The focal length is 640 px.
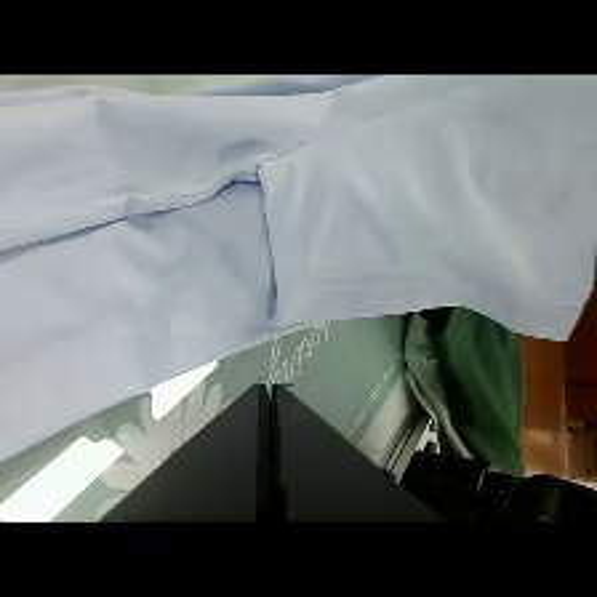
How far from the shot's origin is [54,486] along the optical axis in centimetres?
29.1

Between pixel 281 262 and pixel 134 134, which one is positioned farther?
pixel 281 262

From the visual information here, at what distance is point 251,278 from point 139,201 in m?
0.10

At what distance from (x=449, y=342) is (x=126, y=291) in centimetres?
37.1

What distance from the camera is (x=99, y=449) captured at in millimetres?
312

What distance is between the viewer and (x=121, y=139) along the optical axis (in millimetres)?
311

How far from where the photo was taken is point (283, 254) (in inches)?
16.27

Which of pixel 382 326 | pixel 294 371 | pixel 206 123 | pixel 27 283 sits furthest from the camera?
pixel 382 326

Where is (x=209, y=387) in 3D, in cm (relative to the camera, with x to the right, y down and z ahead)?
(-4.1, 4.7, 38.0)

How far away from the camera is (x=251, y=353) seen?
41.3 centimetres

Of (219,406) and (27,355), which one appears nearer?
(27,355)

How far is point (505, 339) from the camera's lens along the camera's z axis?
25.05 inches

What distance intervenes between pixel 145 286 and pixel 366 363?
0.879ft

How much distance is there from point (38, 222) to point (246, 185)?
5.74 inches

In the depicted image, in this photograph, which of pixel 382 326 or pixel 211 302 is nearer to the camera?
pixel 211 302

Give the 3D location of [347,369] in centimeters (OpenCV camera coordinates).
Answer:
(5.7, 4.9, 52.2)

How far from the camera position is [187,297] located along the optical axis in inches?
14.06

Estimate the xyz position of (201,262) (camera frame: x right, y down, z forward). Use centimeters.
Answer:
(-4.4, -2.6, 36.4)

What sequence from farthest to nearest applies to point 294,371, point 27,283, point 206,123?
point 294,371 → point 206,123 → point 27,283

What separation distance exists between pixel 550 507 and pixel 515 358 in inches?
7.46

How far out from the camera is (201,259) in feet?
1.19

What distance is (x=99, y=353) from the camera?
312 mm

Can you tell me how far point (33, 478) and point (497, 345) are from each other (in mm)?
479
